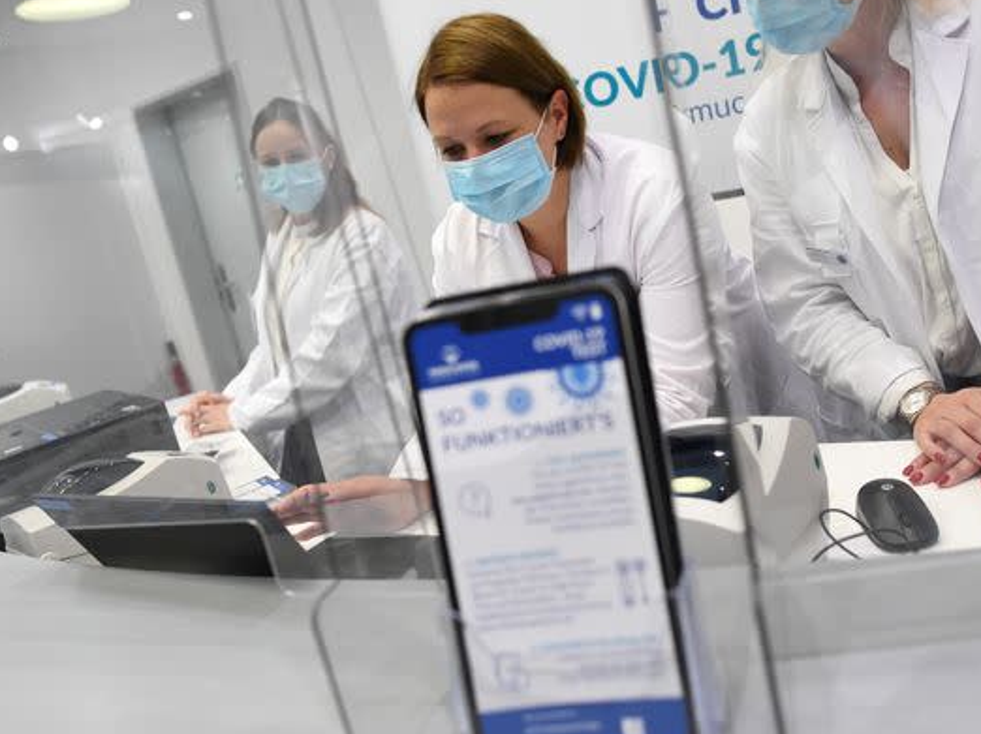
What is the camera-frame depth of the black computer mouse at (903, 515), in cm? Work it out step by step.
Edges: (857, 515), (933, 516)
Physical span parallel to the image plane ≈ 7.5 cm
Span in the image = √((933 - 857)² + (516 - 515)²) = 76 px
Focal length ≈ 960 px
Depth = focal length × physical span / span in the image = 960 × 7.5 / 76 = 94.7 cm
